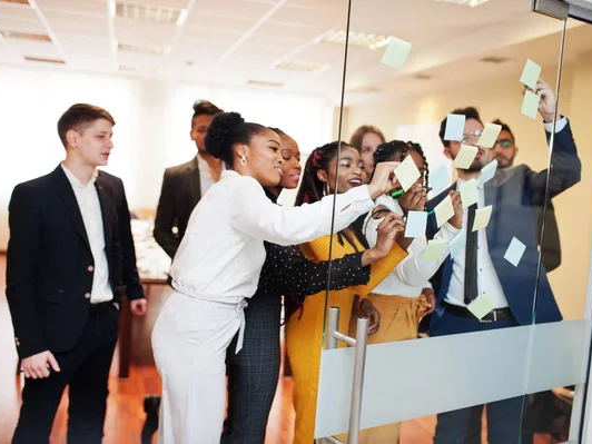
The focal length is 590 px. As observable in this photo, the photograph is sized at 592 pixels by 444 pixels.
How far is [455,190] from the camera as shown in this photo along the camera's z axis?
1.93 m

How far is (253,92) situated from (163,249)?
3.08 ft

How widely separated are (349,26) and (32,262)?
4.48 ft

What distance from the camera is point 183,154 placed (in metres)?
2.98

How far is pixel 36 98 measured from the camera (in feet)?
7.88

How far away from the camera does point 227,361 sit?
2.04 meters

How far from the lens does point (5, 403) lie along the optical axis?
246 centimetres

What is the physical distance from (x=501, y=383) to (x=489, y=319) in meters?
0.29

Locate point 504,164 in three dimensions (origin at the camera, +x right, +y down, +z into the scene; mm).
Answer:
(730, -203, 2072)

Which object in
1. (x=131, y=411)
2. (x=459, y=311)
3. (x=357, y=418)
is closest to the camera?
(x=357, y=418)

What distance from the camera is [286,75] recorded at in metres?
3.12

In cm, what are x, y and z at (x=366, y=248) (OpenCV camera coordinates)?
(21, 8, 178)

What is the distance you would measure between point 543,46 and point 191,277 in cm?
149

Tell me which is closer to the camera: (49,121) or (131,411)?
(49,121)

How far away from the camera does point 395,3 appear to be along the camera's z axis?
70.8 inches

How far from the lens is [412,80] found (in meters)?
1.79

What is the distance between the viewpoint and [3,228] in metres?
2.20

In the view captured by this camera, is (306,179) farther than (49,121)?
No

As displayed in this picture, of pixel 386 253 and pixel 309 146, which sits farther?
pixel 309 146

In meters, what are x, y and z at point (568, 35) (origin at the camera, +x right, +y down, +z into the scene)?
(1.01, -0.69, 2.20)

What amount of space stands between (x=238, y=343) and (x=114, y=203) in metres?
0.90

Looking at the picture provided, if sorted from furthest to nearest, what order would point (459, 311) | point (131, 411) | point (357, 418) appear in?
point (131, 411) → point (459, 311) → point (357, 418)

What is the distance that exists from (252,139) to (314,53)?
136 centimetres
